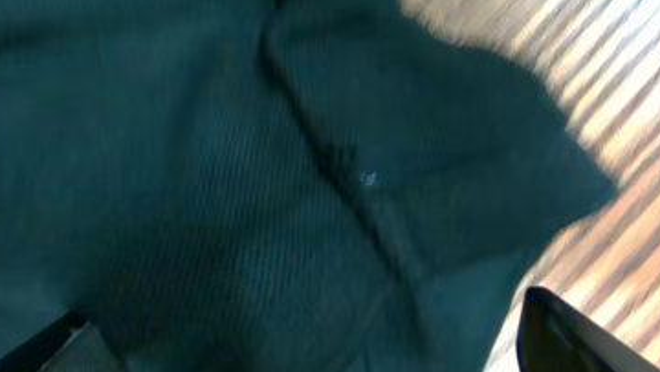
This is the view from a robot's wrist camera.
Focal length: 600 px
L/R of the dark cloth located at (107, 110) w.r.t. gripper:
left
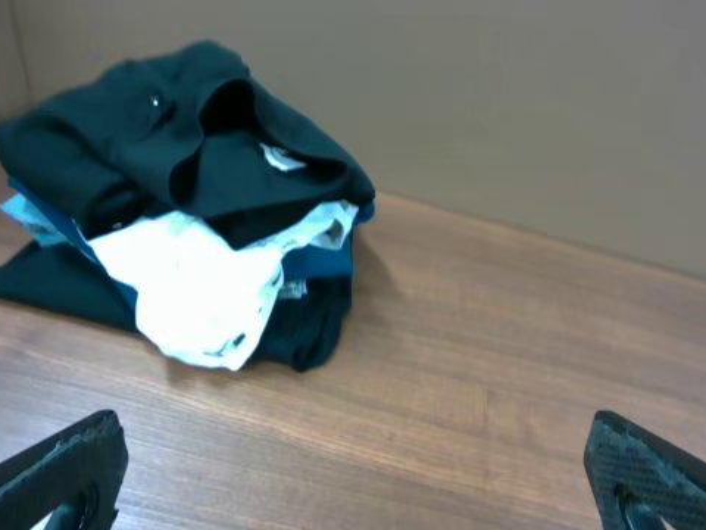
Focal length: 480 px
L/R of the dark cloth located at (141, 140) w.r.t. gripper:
left
